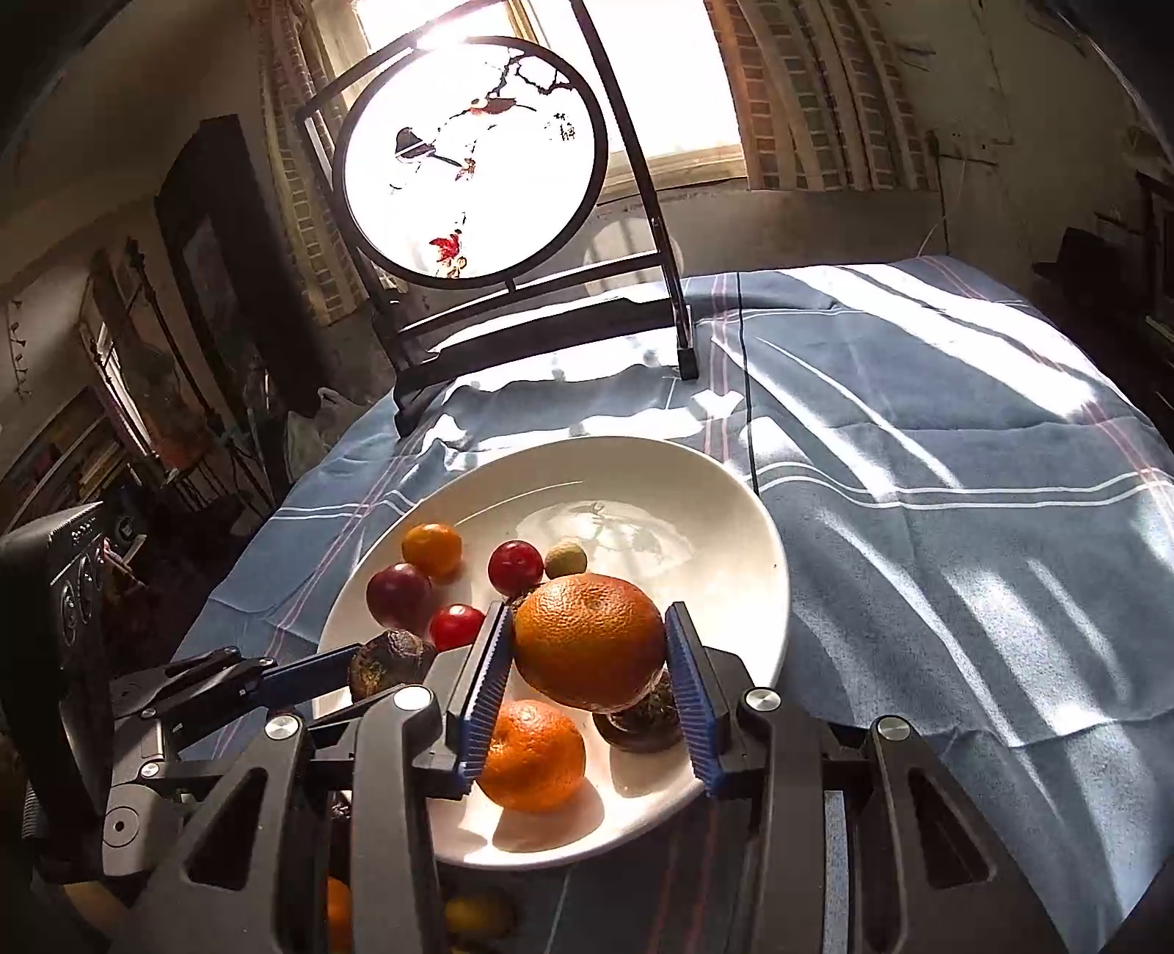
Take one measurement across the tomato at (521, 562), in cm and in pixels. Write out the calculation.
Physical size ≈ 3.1 cm
Endpoints: (489, 579), (540, 553)
Size in the image = √((540 − 489)² + (579 − 553)²) = 57 px
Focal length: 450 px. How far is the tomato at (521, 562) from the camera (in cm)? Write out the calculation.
Distance from the camera = focal length × physical size / size in the image = 450 × 3.1 / 57 = 24.5 cm
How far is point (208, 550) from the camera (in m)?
2.068
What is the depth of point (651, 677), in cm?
11.3
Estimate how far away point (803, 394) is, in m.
0.327
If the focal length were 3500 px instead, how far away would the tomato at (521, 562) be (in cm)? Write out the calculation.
Distance from the camera = focal length × physical size / size in the image = 3500 × 3.1 / 57 = 190.4 cm
